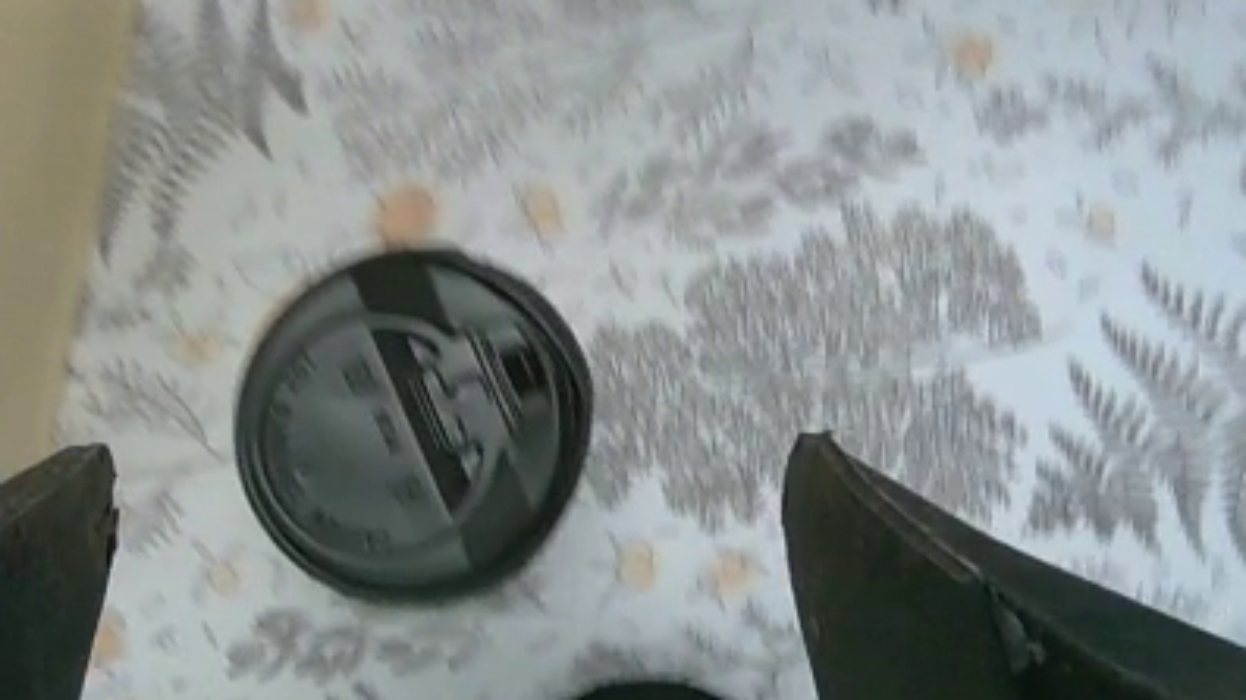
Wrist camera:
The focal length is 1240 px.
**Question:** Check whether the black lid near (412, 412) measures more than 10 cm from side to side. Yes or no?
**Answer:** no

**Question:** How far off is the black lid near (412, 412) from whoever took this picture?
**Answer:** Close to 30.1 cm.

